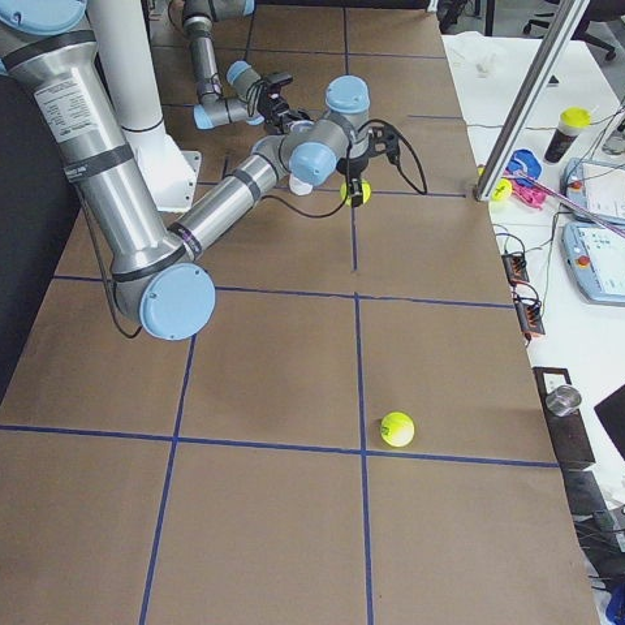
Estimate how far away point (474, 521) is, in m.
0.930
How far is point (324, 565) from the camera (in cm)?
88.8
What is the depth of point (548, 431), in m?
1.044
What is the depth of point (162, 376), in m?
1.108
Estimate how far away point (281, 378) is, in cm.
110.6
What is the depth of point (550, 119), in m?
1.867
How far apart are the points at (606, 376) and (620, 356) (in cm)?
8.5
